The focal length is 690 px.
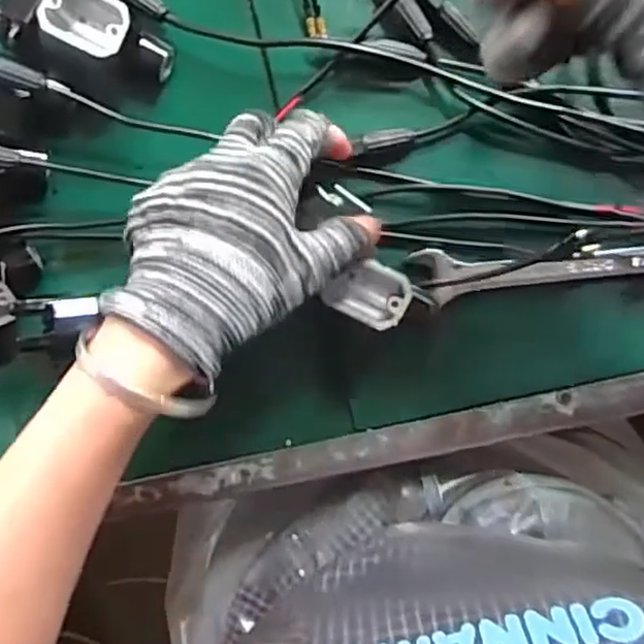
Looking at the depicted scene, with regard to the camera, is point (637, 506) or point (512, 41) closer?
point (512, 41)

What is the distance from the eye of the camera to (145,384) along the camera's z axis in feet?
0.813

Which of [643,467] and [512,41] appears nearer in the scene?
[512,41]

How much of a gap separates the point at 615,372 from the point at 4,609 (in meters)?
0.291

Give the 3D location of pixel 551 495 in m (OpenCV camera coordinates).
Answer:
(0.122, 0.093, 0.372)

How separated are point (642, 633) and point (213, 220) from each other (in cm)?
21.3

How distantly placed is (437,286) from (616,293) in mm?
86

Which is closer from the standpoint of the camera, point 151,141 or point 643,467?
point 151,141

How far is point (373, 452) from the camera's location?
1.168 feet

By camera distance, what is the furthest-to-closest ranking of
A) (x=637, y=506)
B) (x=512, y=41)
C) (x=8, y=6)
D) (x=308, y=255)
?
(x=637, y=506), (x=8, y=6), (x=308, y=255), (x=512, y=41)

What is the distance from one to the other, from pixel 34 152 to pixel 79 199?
33 millimetres

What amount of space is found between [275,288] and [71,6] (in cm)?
17.8

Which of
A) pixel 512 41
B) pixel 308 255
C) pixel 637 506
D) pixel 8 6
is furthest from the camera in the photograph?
pixel 637 506

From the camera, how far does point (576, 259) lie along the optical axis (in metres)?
0.336

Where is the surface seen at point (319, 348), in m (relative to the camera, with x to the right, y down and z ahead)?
(-0.001, 0.014, 0.361)

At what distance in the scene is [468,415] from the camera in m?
0.351

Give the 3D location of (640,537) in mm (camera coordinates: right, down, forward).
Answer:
(178, 121, 393)

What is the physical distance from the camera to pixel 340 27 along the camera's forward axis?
0.335 meters

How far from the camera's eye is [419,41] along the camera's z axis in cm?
32.4

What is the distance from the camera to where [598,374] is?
1.124ft

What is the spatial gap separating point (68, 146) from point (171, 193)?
0.374 ft

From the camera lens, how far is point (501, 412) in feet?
1.143

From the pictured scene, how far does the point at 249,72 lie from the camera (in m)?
0.342
